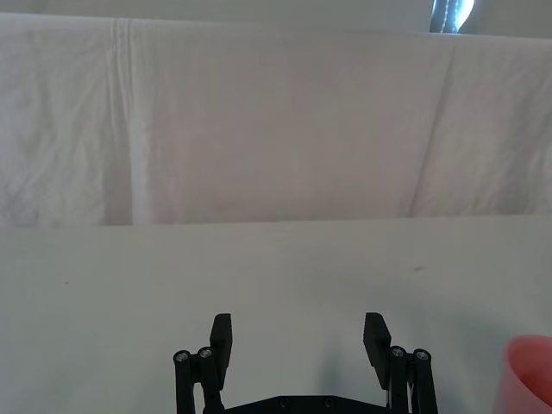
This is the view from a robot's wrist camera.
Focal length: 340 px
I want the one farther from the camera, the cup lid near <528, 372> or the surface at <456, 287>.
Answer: surface at <456, 287>
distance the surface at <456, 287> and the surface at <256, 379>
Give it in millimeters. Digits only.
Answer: 277
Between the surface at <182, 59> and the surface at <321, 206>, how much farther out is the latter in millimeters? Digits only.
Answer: 142
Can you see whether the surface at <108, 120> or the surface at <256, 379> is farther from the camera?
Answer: surface at <108, 120>
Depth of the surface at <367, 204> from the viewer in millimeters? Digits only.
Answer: 644
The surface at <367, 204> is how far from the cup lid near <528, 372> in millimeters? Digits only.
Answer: 416
